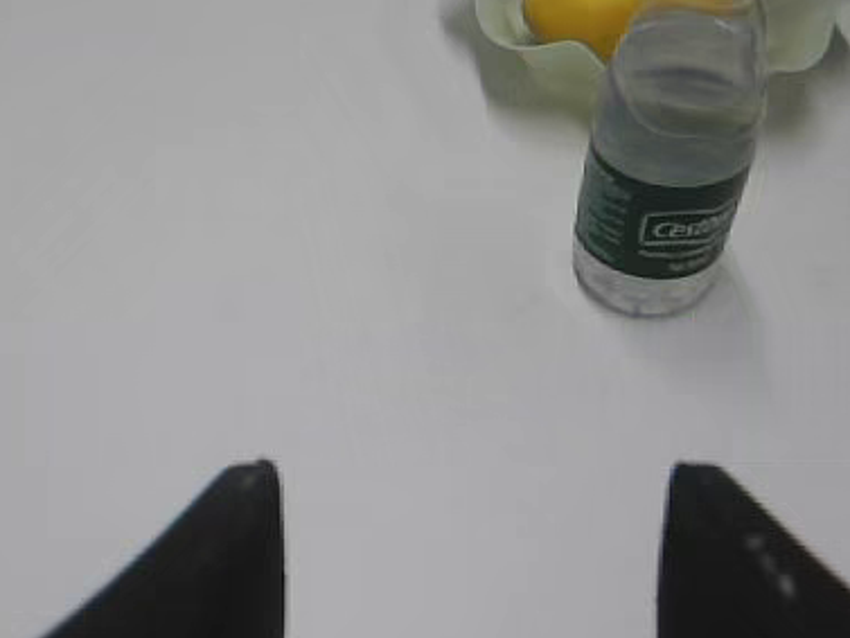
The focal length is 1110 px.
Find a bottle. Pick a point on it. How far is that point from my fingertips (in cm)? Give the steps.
Where the fingertips would meet: pixel (469, 573), depth ≈ 12.0 cm
Bottle: pixel (682, 100), depth ≈ 37.4 cm
Forward = object depth - fingertip depth = 37.4 - 12.0 = 25.4 cm
Right of the fingertips ≈ 7.7 cm
Down from the fingertips ≈ -8.5 cm
Straight-line distance = √(forward² + right² + down²) = √(25.4² + 7.7² + (-8.5)²) = 27.9 cm
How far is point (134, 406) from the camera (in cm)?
41.3
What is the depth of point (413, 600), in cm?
36.6
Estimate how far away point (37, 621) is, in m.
0.356
